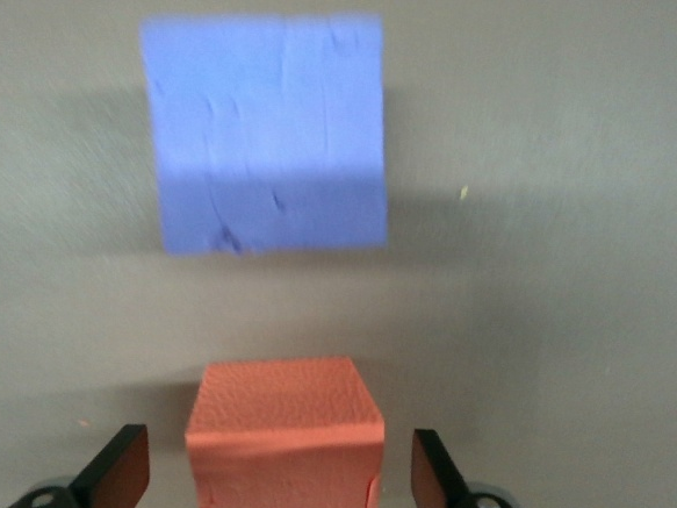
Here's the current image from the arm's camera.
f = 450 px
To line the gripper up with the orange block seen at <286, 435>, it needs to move 0.4 centimetres to the right.
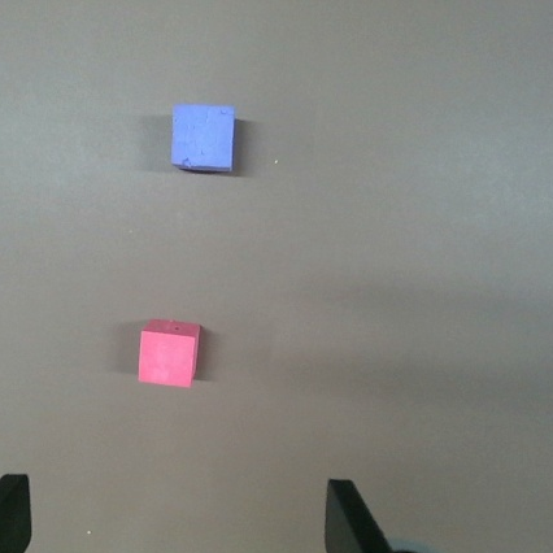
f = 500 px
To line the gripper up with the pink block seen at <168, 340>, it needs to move 3.6 centimetres to the left.
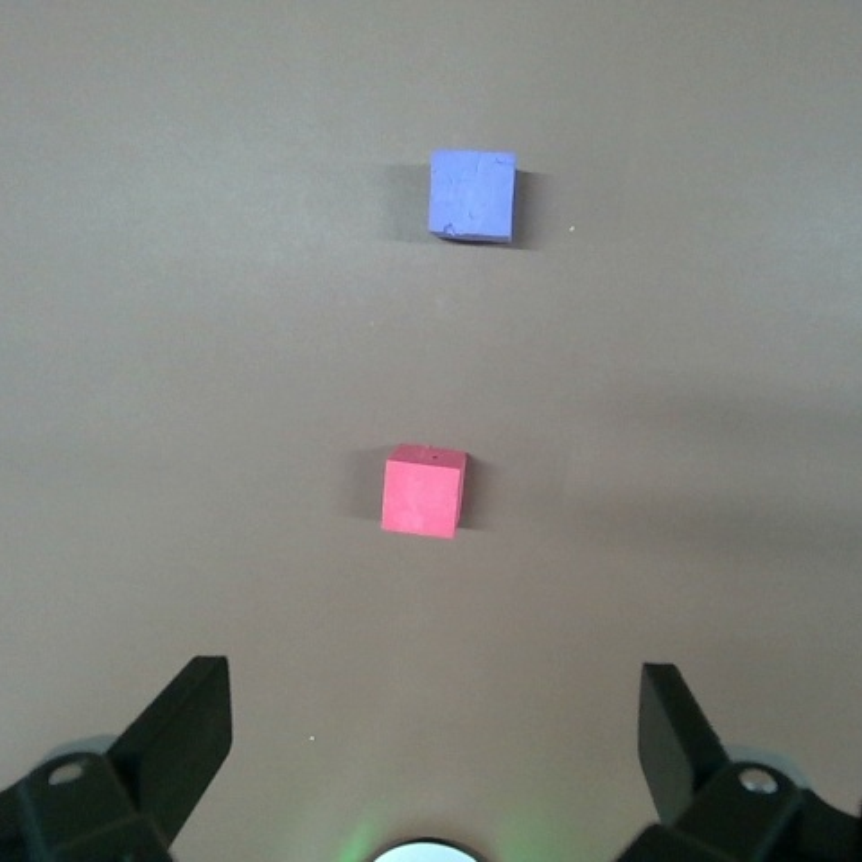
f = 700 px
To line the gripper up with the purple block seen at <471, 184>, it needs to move 0.4 centimetres to the right.
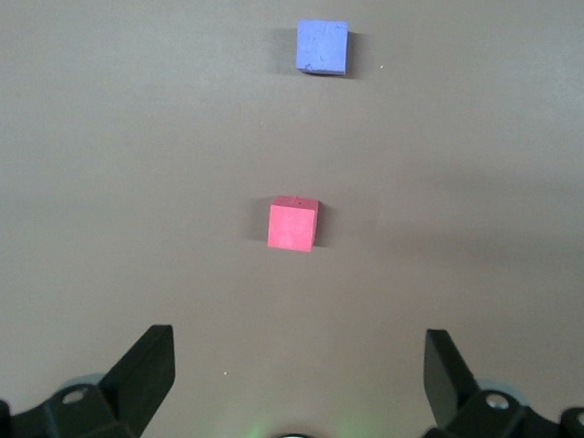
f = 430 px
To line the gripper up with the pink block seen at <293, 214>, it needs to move 3.5 centimetres to the left.
